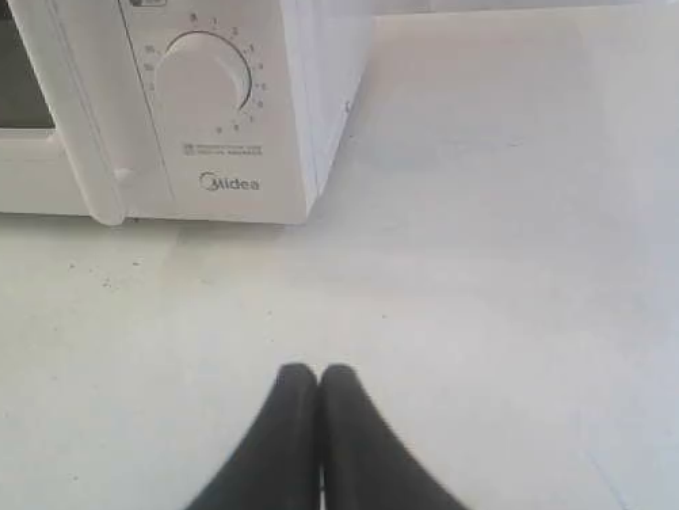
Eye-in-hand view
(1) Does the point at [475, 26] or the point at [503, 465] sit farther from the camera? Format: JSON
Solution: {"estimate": "point at [475, 26]"}
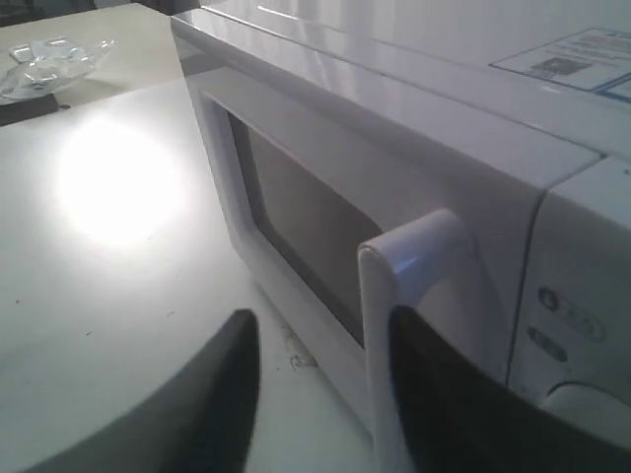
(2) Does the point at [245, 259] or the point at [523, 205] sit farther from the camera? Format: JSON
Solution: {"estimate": "point at [245, 259]"}
